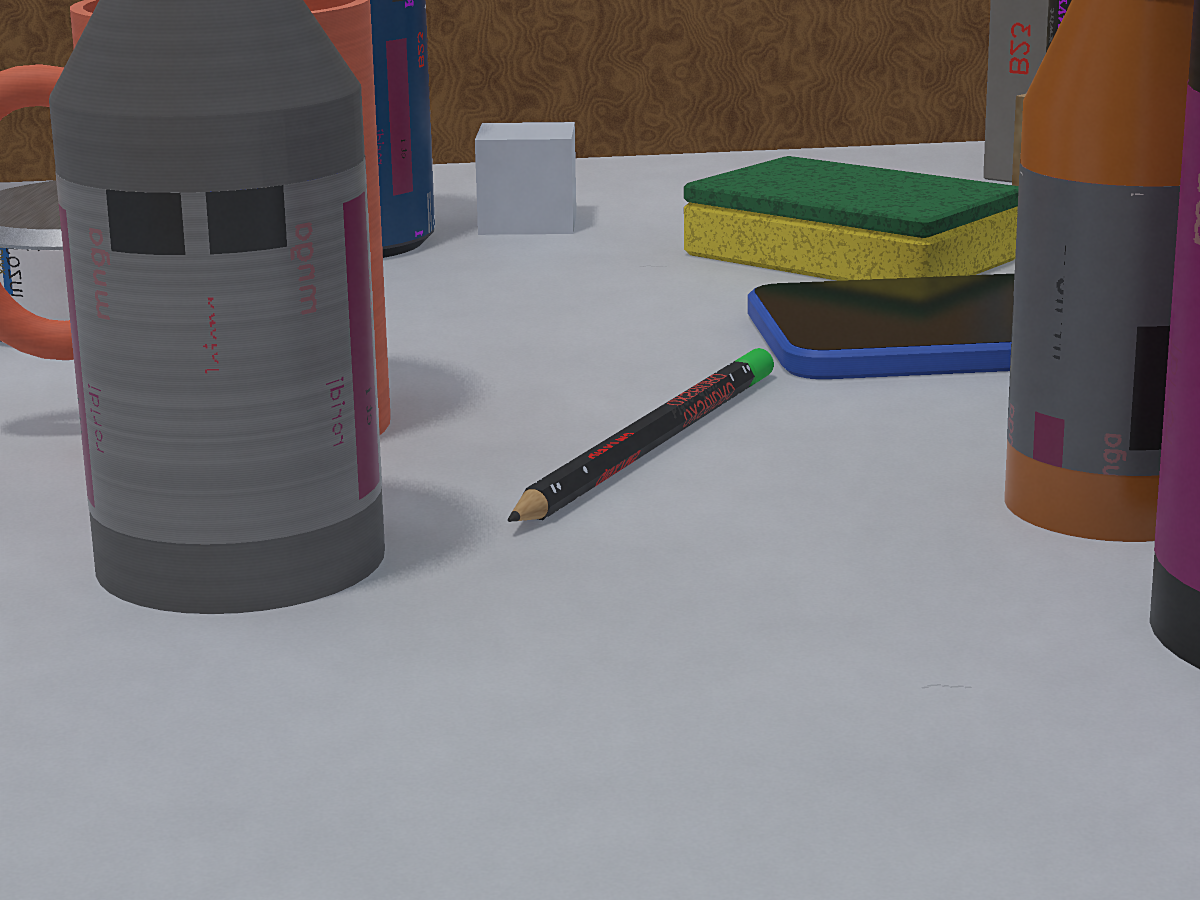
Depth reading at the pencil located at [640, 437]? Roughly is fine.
0.51 m
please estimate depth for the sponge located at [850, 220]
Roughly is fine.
0.67 m
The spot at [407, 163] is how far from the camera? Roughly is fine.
0.71 m
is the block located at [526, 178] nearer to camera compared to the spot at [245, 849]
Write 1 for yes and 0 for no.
0
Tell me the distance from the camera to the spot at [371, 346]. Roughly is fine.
0.44 m
